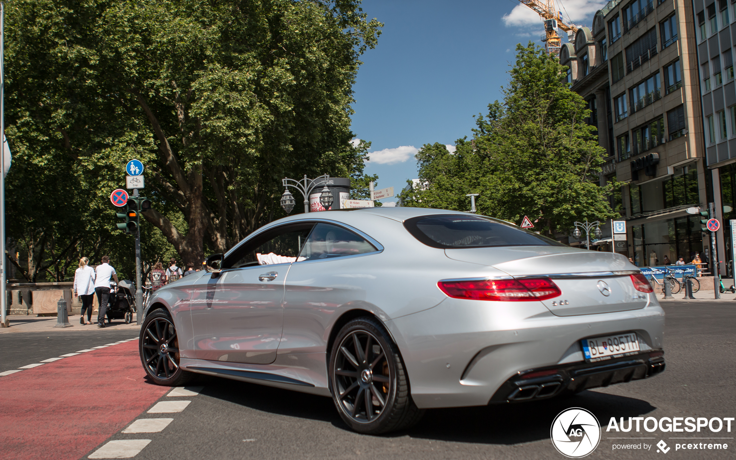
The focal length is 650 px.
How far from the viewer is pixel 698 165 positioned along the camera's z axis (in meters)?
35.3

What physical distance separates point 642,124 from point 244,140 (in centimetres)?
2924

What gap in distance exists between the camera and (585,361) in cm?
372

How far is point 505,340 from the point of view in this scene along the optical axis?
3545 mm

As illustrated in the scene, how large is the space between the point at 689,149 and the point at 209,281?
35.3 meters

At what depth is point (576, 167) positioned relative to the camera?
3447 cm

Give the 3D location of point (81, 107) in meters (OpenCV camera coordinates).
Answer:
(-9.69, -4.13, 22.11)

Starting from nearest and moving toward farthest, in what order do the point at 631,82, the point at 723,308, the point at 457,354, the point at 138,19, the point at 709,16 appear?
the point at 457,354, the point at 723,308, the point at 138,19, the point at 709,16, the point at 631,82

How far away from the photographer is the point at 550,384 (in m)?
3.56

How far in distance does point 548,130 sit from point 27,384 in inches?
1250

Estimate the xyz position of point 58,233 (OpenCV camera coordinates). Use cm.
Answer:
(-1609, 17, 3400)

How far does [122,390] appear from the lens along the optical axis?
6.18 metres

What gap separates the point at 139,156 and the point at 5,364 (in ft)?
45.9

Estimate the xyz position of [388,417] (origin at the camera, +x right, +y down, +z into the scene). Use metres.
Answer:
(0.12, 1.12, 3.90)

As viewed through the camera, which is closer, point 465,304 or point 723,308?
point 465,304

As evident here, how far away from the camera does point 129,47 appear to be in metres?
22.0

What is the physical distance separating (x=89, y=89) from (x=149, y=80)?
2.05m

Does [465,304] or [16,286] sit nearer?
[465,304]

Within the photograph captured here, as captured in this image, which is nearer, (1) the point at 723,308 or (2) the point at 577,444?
(2) the point at 577,444

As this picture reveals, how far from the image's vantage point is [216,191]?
2825cm

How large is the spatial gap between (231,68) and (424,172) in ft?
169

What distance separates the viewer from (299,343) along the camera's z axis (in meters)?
4.62

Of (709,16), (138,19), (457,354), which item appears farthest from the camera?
(709,16)
